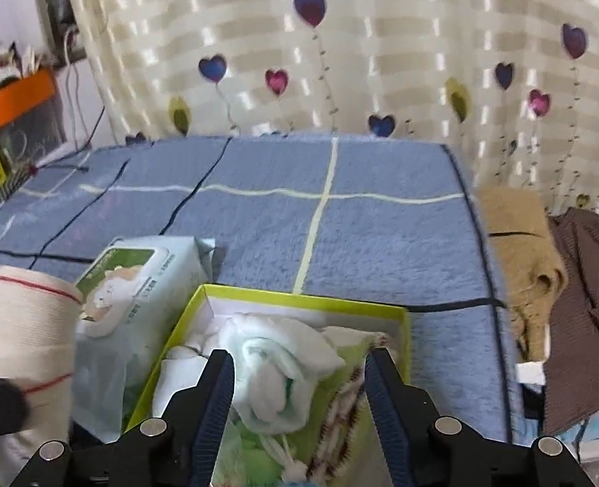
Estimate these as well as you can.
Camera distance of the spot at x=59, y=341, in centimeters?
10.5cm
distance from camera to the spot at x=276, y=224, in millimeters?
368mm
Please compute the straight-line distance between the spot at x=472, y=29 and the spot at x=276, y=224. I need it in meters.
0.419m
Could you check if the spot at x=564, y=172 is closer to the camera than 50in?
yep
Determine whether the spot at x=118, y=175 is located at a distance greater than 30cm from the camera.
yep
